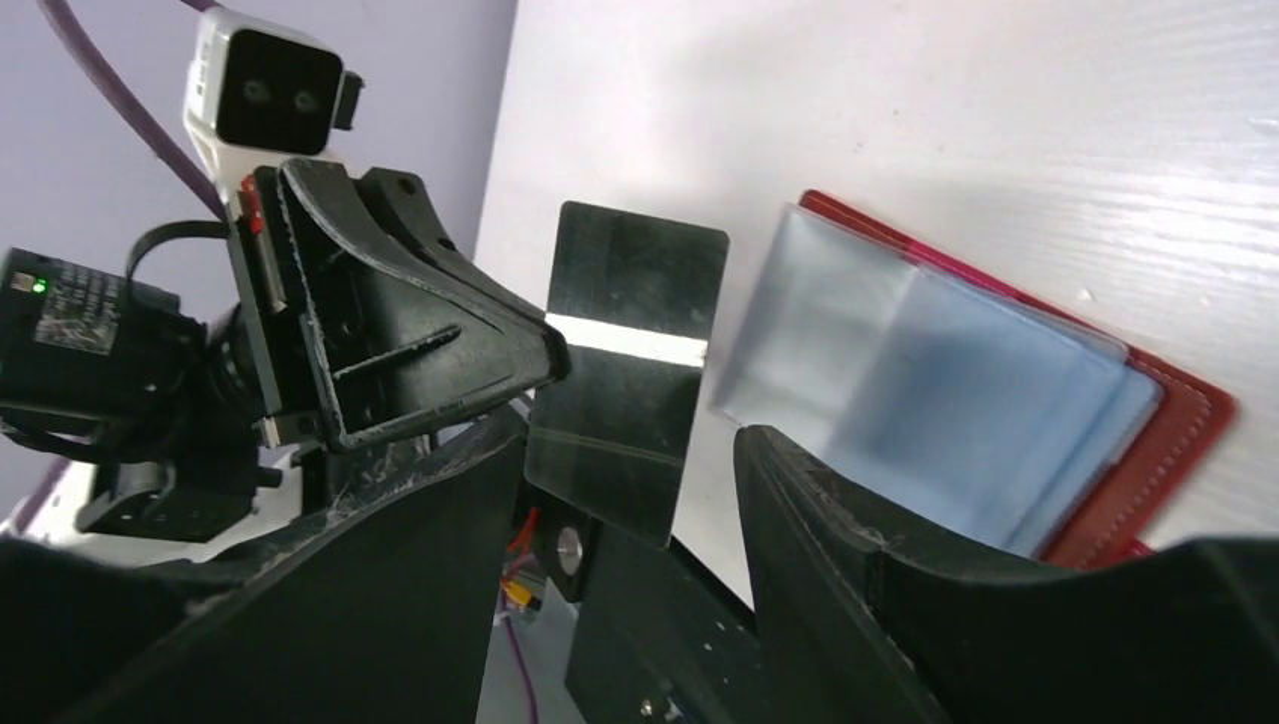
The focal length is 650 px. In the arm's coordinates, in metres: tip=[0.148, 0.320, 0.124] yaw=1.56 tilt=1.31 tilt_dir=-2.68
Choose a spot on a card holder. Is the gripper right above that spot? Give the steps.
Card holder: pixel (1094, 542)
Where the gripper would land: (926, 447)
Gap right in the picture ~ 0.045 m
Gap up in the picture ~ -0.026 m
Picture right, in the arm's axes = (cos(yaw), sin(yaw)) = (cos(1.56), sin(1.56)) = (0.011, 1.000)
Picture up, in the arm's axes = (-sin(yaw), cos(yaw)) = (-1.000, 0.011)
Move = gap right * picture right + gap up * picture up = 0.045 * (0.011, 1.000) + (-0.026) * (-1.000, 0.011) = (0.026, 0.045) m
Goal = tip + move = (0.148, 0.320) + (0.026, 0.045) = (0.174, 0.365) m
Distance to move = sqrt(0.026**2 + 0.045**2) = 0.052 m
Lined up (within 0.02 m)? 0.052 >= 0.02, so no
